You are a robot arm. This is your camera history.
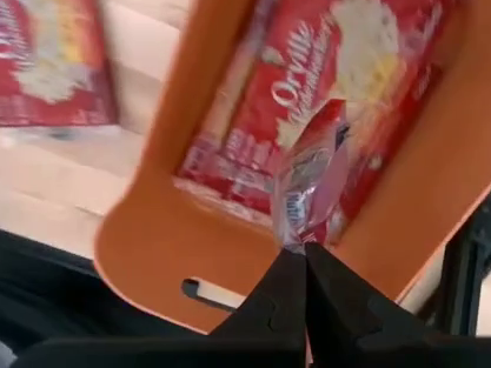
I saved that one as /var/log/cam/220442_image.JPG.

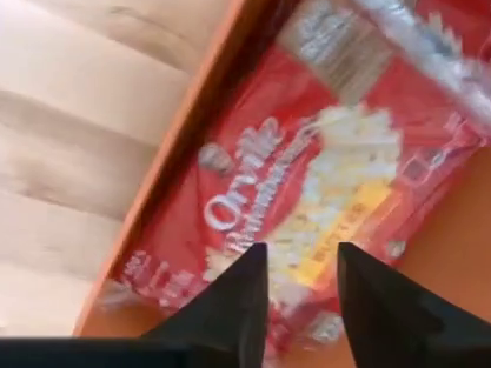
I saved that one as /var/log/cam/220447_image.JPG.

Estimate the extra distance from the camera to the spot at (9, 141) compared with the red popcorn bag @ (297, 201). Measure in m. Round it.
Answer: 0.04 metres
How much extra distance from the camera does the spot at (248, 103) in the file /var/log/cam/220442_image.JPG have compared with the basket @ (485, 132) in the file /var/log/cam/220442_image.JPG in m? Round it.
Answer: 0.09 metres
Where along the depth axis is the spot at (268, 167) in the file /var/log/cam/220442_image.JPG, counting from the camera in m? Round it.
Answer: 0.32 metres
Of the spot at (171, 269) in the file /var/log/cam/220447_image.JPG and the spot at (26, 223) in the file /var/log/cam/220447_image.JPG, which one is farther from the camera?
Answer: The spot at (26, 223) in the file /var/log/cam/220447_image.JPG
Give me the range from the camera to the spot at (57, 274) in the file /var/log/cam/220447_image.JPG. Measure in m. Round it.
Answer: 0.23 metres
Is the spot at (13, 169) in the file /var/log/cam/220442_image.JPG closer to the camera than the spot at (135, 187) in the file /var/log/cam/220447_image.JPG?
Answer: No
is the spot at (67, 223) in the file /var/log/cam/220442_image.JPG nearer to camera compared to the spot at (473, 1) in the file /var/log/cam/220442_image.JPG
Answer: No
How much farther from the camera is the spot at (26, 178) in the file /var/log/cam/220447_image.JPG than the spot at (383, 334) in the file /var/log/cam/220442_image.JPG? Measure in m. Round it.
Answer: 0.15 metres
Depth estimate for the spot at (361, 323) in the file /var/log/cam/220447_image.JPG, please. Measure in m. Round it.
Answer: 0.08 metres
